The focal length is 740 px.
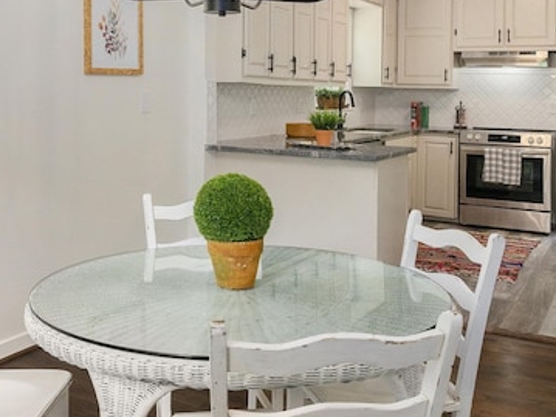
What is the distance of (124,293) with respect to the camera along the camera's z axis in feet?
6.35

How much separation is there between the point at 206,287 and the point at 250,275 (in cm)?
13

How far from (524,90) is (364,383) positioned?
19.4 feet

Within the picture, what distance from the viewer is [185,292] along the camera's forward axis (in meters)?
1.97

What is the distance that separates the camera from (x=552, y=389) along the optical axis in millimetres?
3234

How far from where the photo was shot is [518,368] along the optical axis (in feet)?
11.4

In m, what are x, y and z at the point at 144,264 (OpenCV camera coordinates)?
(-0.41, 0.17, 2.28)

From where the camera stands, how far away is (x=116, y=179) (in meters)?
3.93

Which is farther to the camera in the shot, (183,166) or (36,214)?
(183,166)

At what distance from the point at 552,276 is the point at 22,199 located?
3.62 meters

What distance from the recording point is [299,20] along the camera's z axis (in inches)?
203

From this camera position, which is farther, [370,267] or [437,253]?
[437,253]

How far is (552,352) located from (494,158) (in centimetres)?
352

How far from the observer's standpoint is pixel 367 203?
4.13 m

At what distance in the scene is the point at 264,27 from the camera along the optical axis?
4688 millimetres

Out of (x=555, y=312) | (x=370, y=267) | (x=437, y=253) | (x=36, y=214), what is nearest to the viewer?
(x=370, y=267)

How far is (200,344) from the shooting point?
1558 mm

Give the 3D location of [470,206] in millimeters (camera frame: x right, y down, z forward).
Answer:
(1808, -19, 7152)

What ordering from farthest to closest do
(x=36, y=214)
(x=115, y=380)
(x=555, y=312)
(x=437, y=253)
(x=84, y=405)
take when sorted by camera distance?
1. (x=437, y=253)
2. (x=555, y=312)
3. (x=36, y=214)
4. (x=84, y=405)
5. (x=115, y=380)

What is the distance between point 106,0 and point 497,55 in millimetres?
4503

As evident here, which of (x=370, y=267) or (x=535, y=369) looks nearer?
(x=370, y=267)

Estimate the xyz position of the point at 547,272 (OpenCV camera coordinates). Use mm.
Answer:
(1886, 442, 5371)

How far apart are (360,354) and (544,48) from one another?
6289mm
